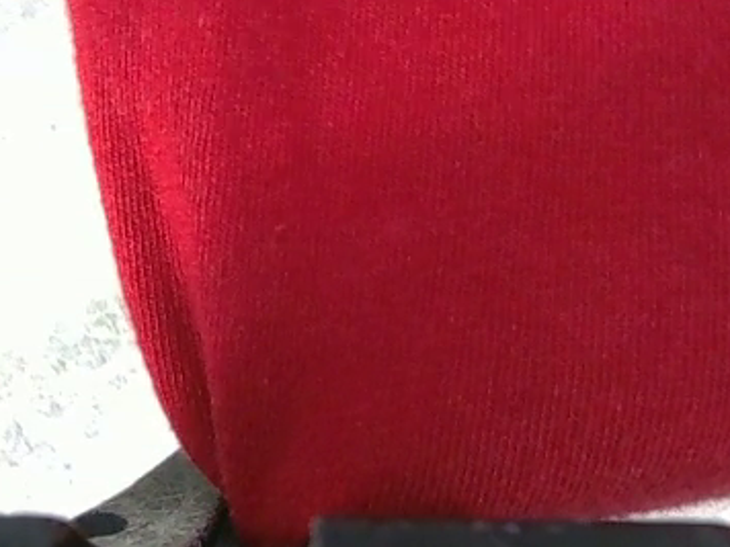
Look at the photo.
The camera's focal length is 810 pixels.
Prompt: Point (472, 457): less than 20 centimetres from camera?
A) Yes B) No
Response: A

Prompt: Tell me the distance from the viewpoint to point (411, 486).
A) 9.0 centimetres B) 2.0 centimetres C) 5.4 centimetres D) 3.3 centimetres
Response: A

Prompt: Let me know whether point (224, 398) is farther from the camera than 19 centimetres.
A) Yes B) No
Response: B

Prompt: Find the depth of point (271, 525).
A) 15.0 centimetres B) 8.0 centimetres
Response: B

Prompt: Not the pixel distance, the real one: how far is point (290, 492) from point (224, 398)?
Response: 1.5 centimetres

Prompt: Point (335, 492) — depth?
A) 8.6 centimetres B) 18.6 centimetres
Response: A

Prompt: How long would a straight line from point (271, 525) to point (472, 457) be?
A) 0.6 centimetres B) 2.4 centimetres C) 1.2 centimetres
Response: B

Prompt: What's the distance from my viewpoint to point (290, 492)?
A) 8.7 centimetres B) 2.7 centimetres C) 4.9 centimetres
Response: A

